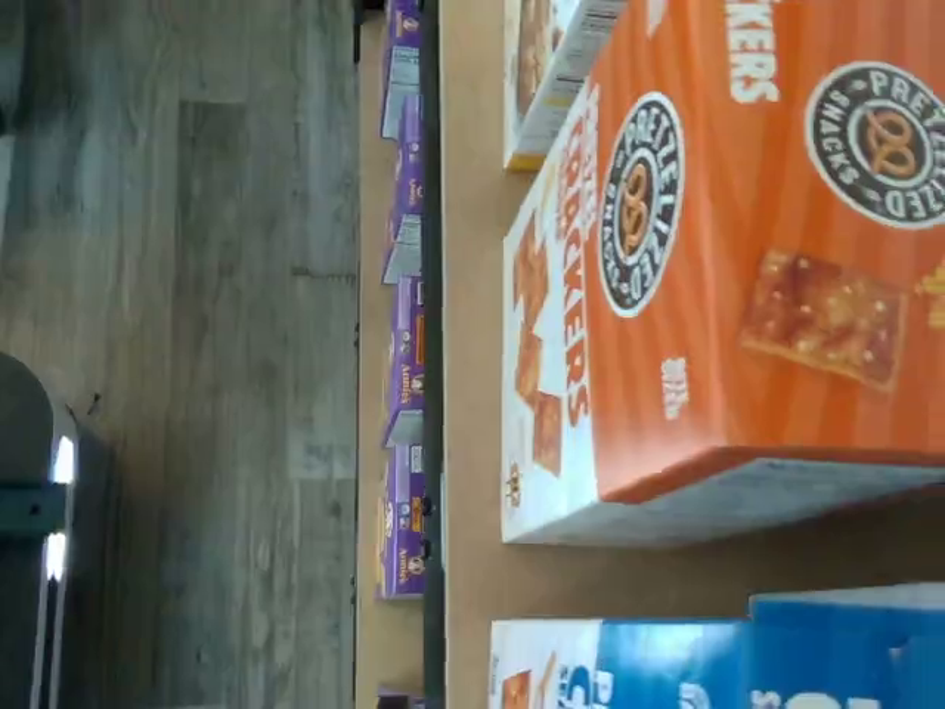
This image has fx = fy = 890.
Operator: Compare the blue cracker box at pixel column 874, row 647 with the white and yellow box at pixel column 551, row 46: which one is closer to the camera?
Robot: the blue cracker box
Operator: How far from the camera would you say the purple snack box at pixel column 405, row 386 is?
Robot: 84.7 cm
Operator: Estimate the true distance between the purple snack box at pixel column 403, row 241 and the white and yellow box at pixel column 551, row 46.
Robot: 62.9 cm
